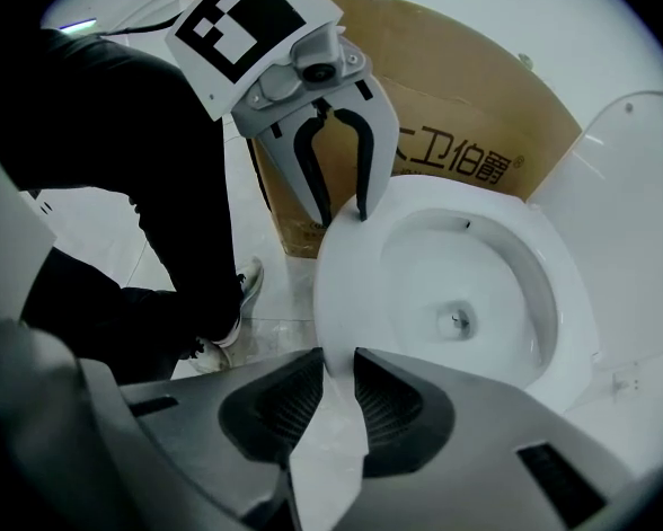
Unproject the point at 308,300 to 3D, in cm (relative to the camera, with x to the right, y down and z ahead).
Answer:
(-7.9, 11.9, 57.0)

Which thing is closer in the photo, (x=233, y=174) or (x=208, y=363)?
(x=208, y=363)

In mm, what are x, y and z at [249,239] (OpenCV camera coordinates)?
(-341, -109, 675)

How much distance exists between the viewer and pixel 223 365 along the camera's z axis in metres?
0.431

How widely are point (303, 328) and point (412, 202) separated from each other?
1.611 ft

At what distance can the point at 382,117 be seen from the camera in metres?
0.095

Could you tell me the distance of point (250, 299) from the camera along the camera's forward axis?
57.8 cm

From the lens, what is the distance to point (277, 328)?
0.537 meters

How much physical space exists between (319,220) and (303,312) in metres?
0.451

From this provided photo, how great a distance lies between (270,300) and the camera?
0.577 m

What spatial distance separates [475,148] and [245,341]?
0.813 meters

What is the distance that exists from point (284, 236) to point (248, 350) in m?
0.391

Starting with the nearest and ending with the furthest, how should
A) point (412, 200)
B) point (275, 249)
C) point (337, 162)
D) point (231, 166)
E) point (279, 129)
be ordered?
point (279, 129) < point (412, 200) < point (337, 162) < point (275, 249) < point (231, 166)

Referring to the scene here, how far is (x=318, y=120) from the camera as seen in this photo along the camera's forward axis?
0.345 ft

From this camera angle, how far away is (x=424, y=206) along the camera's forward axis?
0.590ft

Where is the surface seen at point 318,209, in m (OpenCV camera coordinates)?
(-0.012, -0.052, 0.154)

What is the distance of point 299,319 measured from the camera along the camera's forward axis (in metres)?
0.550

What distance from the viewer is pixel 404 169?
310 mm

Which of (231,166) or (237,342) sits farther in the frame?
(231,166)

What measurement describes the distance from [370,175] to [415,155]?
9.81 inches

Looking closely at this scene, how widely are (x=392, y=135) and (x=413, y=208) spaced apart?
93 mm

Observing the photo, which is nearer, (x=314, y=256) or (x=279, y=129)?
(x=279, y=129)

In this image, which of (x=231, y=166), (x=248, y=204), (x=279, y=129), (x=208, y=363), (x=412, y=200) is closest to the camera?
(x=279, y=129)
